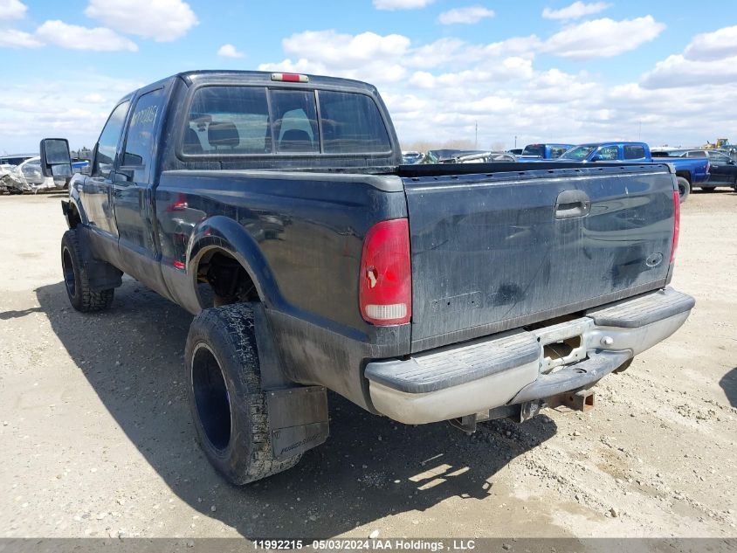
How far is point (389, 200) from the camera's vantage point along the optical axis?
2.11m

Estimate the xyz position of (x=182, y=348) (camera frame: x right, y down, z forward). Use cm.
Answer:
(-165, 63, 514)

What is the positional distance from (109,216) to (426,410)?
3.79m

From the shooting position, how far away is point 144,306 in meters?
6.47

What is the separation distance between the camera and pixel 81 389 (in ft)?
14.3

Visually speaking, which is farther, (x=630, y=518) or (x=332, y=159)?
(x=332, y=159)

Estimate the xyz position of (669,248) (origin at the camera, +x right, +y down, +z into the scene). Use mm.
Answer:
(1619, -151, 3126)

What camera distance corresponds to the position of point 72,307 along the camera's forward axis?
6458mm

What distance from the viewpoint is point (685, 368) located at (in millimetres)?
4463

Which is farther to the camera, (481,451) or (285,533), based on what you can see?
(481,451)

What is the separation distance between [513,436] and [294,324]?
172 centimetres

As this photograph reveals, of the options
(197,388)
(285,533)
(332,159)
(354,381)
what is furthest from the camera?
(332,159)

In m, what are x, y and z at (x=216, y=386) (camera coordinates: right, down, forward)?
(-0.88, 0.63, 3.35)

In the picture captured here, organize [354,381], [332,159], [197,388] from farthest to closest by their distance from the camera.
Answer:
[332,159] > [197,388] > [354,381]

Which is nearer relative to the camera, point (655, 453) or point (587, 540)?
point (587, 540)

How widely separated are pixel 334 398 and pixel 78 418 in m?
1.72

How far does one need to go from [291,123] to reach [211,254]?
4.43 feet

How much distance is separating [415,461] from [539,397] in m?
1.12

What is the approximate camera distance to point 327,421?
283 centimetres

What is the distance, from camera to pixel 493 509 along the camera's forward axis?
2854 mm

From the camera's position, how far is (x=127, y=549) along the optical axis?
8.58 feet

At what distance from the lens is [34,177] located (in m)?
24.8

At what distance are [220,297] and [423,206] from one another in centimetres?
192
